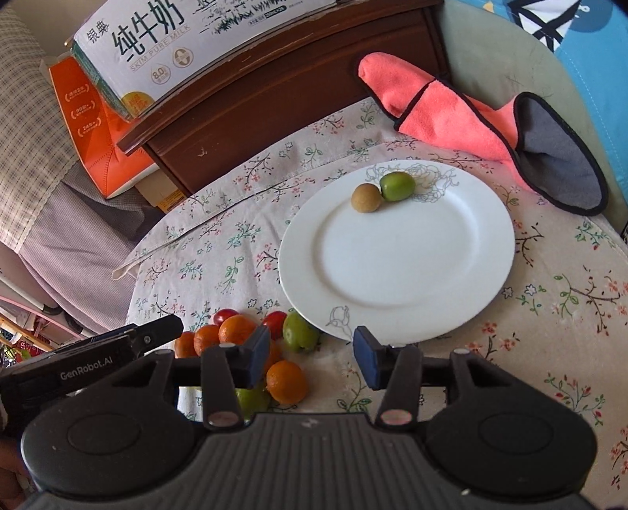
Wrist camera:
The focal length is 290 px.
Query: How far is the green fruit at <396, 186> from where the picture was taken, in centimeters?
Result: Looks like 26.1 cm.
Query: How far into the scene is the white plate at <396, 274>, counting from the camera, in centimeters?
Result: Close to 22.4 cm.
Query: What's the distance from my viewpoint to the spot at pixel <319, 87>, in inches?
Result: 13.7 in.
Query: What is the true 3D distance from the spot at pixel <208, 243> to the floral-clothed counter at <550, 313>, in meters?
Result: Straight line: 0.384 m.
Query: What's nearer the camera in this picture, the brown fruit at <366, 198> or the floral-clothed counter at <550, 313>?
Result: The floral-clothed counter is closest.
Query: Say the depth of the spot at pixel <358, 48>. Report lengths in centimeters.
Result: The depth is 31.3 cm.
